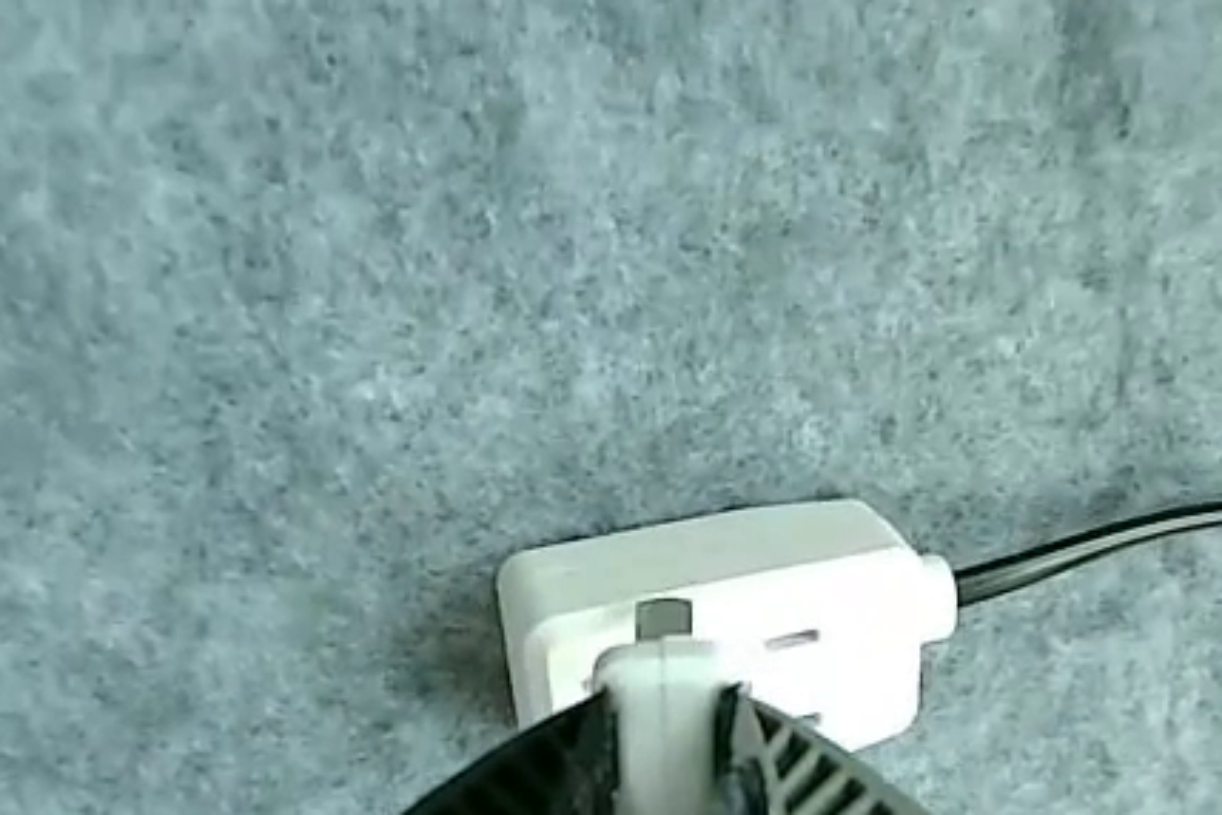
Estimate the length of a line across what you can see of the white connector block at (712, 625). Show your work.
Physical span ≈ 5.5 cm
Opposite edges: (505, 625), (952, 625)
Apparent span = 952 − 505 = 447 px
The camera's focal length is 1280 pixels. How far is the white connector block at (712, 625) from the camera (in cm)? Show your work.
Depth = focal length × physical span ÷ apparent span = 1280 × 5.5 ÷ 447 = 15.7 cm
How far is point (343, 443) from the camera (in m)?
0.144
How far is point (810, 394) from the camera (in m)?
0.158
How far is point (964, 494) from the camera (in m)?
0.172
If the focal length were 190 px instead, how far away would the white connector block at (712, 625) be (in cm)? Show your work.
Depth = focal length × physical span ÷ apparent span = 190 × 5.5 ÷ 447 = 2.3 cm
